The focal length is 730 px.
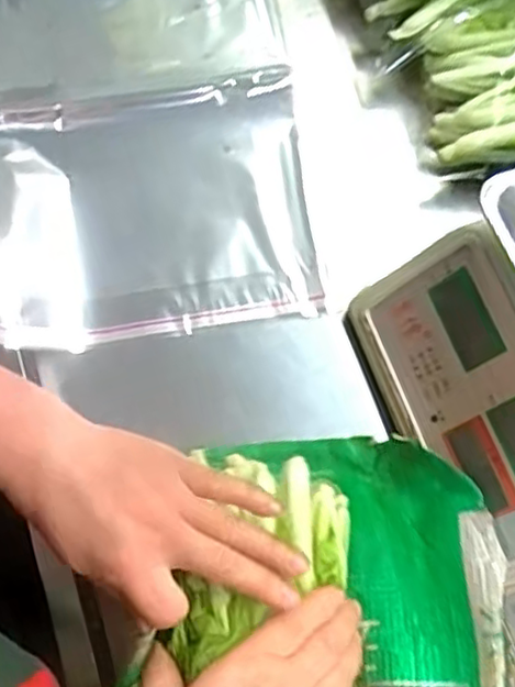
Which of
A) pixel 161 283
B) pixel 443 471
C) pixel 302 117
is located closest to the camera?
pixel 443 471

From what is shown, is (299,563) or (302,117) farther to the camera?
(302,117)

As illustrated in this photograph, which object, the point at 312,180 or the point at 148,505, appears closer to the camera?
the point at 148,505

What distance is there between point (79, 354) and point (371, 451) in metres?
0.209

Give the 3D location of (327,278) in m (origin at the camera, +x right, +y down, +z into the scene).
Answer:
(0.050, -0.045, 0.530)

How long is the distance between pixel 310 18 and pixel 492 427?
0.373 meters

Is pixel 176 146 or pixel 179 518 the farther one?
pixel 176 146

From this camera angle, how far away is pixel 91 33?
71.1cm

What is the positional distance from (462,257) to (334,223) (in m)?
0.122

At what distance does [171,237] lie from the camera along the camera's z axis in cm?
54.1

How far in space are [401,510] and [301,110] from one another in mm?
322

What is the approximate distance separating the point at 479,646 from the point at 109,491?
0.216m

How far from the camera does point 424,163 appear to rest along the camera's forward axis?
59.2 centimetres

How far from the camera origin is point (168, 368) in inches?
19.68

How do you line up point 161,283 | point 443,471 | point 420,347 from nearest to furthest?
point 443,471, point 420,347, point 161,283

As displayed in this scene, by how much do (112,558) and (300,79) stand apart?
0.403 m

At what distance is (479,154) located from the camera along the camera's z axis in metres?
0.532

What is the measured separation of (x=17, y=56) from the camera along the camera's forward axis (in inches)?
29.00

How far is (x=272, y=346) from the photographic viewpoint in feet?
1.677

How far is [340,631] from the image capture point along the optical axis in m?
0.393

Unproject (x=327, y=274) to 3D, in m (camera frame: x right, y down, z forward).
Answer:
(0.050, -0.048, 0.531)

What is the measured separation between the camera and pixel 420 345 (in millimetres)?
476

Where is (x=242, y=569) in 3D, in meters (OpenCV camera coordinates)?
(-0.008, 0.118, 0.369)
